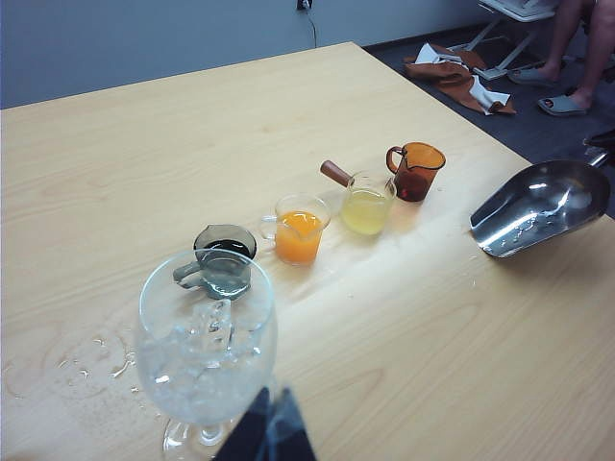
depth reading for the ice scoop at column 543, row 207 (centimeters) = 54.5
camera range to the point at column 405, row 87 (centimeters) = 82.8
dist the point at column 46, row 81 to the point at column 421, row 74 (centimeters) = 193.5
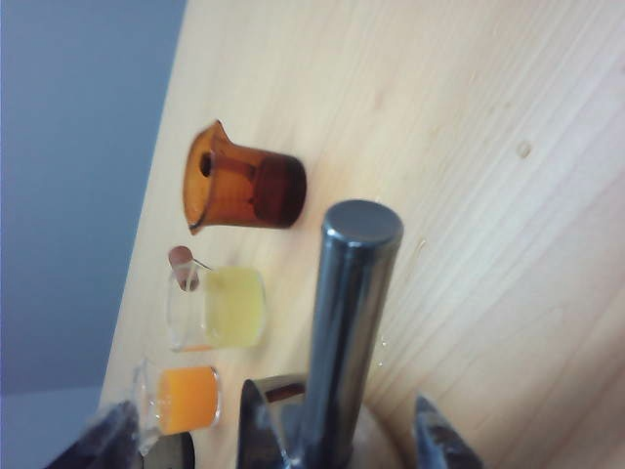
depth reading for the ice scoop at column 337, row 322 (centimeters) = 10.8
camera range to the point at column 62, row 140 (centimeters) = 162.6
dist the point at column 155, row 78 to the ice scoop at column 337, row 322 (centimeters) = 173.8
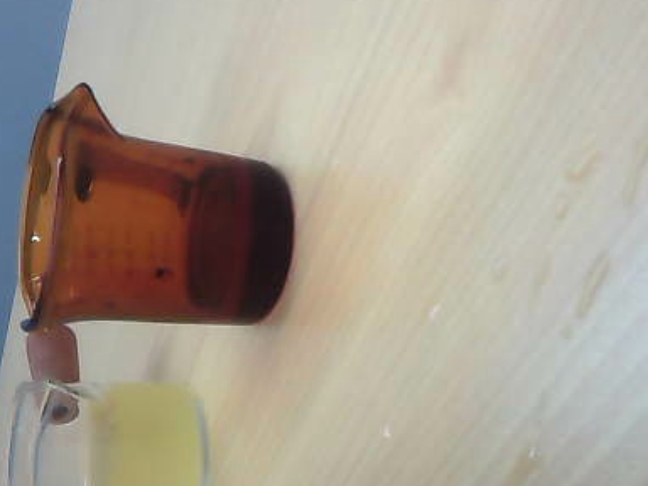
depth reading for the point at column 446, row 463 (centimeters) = 14.3
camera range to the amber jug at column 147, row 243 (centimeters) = 19.7
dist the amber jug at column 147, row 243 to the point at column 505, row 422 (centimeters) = 10.5
